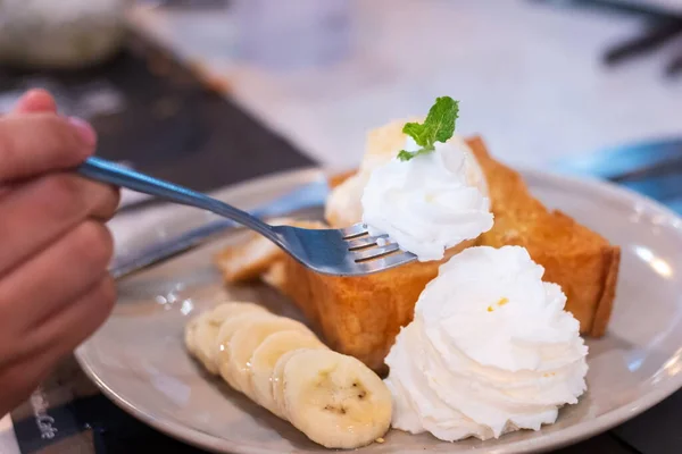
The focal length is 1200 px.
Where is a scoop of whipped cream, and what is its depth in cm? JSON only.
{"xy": [485, 351], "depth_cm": 37.0}
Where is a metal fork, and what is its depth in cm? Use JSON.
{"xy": [287, 237], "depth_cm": 40.5}
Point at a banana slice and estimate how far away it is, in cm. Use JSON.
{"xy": [335, 398], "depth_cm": 37.3}
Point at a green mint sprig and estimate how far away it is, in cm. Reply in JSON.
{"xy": [432, 127], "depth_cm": 39.9}
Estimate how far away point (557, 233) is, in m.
0.436
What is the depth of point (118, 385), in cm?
39.1
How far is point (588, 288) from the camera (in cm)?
42.7
